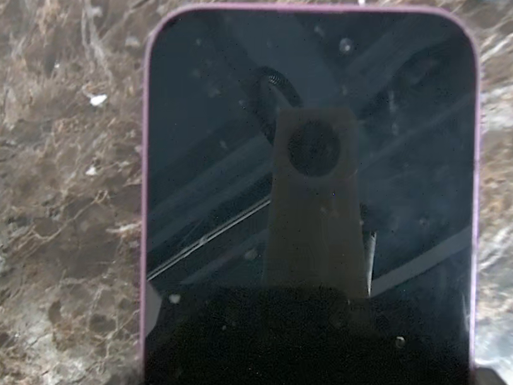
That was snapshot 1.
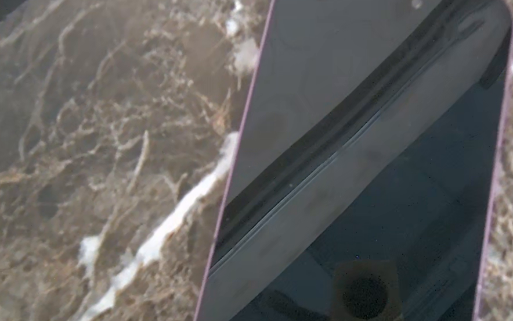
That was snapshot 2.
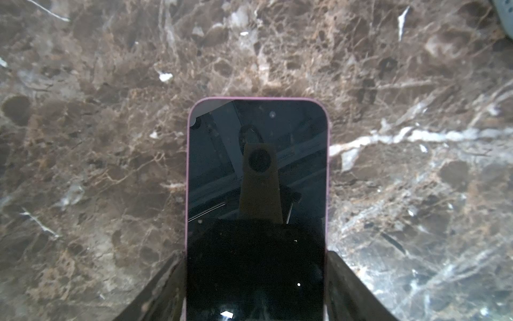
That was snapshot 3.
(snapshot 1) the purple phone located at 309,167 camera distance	9.1cm.
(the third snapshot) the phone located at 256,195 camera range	9.3cm.
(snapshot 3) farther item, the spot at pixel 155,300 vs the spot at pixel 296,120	The spot at pixel 296,120.
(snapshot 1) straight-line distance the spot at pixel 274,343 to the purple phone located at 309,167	3.6cm.
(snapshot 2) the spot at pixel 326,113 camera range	11.9cm.
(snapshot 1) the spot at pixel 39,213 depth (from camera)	19.9cm.
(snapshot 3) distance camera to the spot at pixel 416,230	9.8cm.
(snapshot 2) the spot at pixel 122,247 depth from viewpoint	12.3cm.
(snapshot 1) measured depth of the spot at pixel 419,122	8.7cm.
